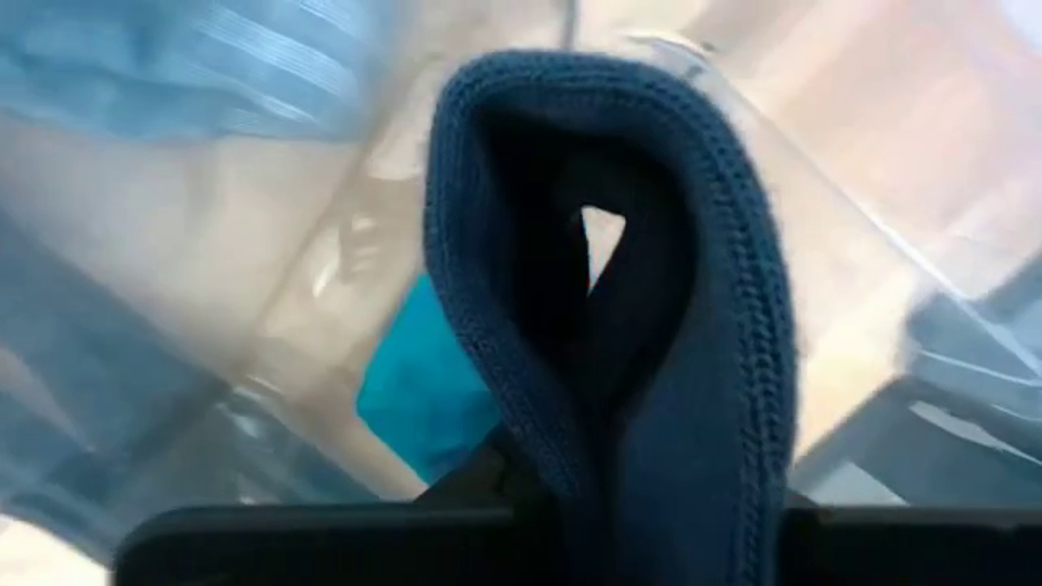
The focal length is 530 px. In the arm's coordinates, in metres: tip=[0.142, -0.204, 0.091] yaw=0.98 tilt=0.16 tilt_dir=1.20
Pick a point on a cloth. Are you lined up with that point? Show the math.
Cloth: pixel (663, 502)
Going straight down, the gripper lands at: (510, 266)
Error right in the image ≈ -0.002 m
Error up in the image ≈ 0.013 m (measured in the arm's xy plane; from this camera angle, the point appears below the landing spot)
Image right, in the arm's axes = (cos(yaw), sin(yaw)) = (cos(0.98), sin(0.98)) = (0.557, 0.830)
Image up, in the arm's axes = (-sin(yaw), cos(yaw)) = (-0.830, 0.557)
Move = error right * image right + error up * image up = -0.002 * (0.557, 0.830) + 0.013 * (-0.830, 0.557) = (-0.012, 0.006) m
Target = tip + move = (0.142, -0.204) + (-0.012, 0.006) = (0.130, -0.198) m
Length of the move = sqrt((-0.012)^2 + 0.006^2) = 0.013 m
Lined up (within 0.02 m)? 0.013 < 0.02, so yes
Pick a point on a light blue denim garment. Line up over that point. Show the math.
Light blue denim garment: pixel (310, 70)
Going straight down, the gripper lands at: (510, 266)
Error right in the image ≈ -0.066 m
Error up in the image ≈ 0.071 m
Image right, in the arm's axes = (cos(yaw), sin(yaw)) = (cos(0.98), sin(0.98)) = (0.557, 0.830)
Image up, in the arm's axes = (-sin(yaw), cos(yaw)) = (-0.830, 0.557)
Move = error right * image right + error up * image up = -0.066 * (0.557, 0.830) + 0.071 * (-0.830, 0.557) = (-0.096, -0.015) m
Target = tip + move = (0.142, -0.204) + (-0.096, -0.015) = (0.046, -0.219) m
Length of the move = sqrt((-0.096)^2 + (-0.015)^2) = 0.097 m
Already lined up (within 0.02 m)? 0.097 >= 0.02, so no
